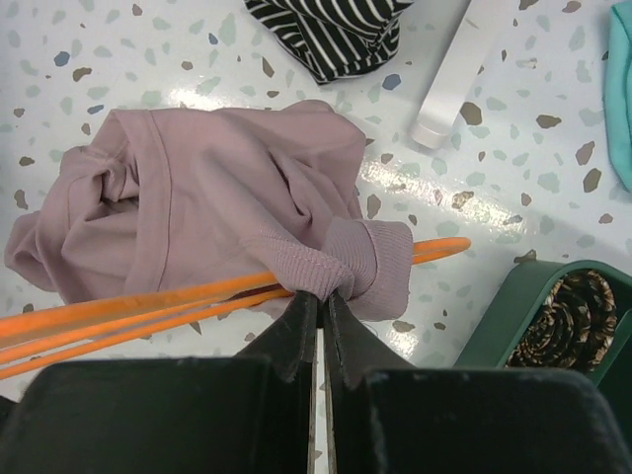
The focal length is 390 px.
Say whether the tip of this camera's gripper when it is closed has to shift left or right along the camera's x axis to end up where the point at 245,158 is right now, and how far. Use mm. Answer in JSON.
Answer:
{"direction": "left", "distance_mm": 55}

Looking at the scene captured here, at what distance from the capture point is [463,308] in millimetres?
334

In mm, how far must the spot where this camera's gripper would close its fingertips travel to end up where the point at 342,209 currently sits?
147

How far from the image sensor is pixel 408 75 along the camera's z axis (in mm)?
321

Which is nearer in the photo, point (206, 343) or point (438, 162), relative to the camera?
point (438, 162)

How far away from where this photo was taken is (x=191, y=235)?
0.297 meters

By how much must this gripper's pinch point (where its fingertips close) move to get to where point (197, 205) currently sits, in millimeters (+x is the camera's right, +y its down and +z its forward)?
(-95, -46, 144)

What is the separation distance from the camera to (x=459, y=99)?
301 mm

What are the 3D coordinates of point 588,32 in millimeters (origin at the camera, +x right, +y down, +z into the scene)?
(211, -168, 307)

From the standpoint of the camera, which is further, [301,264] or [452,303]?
[452,303]

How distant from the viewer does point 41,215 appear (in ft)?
0.998

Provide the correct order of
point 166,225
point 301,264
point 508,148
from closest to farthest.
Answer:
1. point 301,264
2. point 166,225
3. point 508,148

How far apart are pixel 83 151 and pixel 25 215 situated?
0.290ft

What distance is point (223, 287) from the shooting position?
0.488 feet

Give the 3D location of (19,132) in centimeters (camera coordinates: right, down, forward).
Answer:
(-28.2, -10.2, 35.5)

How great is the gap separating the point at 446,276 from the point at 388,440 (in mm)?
320

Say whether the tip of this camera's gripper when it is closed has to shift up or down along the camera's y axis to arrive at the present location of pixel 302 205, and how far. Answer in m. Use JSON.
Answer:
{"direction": "up", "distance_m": 0.044}

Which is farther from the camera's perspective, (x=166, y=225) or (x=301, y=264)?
(x=166, y=225)

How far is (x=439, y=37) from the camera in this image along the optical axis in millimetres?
316

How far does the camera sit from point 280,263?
0.134 meters

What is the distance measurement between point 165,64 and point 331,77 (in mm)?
152

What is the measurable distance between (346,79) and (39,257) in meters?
0.296

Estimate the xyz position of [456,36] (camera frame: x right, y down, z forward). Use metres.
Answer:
(0.103, -0.160, 0.297)

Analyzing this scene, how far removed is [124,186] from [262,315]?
0.513 feet

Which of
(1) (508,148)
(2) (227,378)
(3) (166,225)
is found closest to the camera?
(2) (227,378)

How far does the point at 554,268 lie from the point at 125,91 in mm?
373

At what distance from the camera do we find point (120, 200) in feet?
1.009
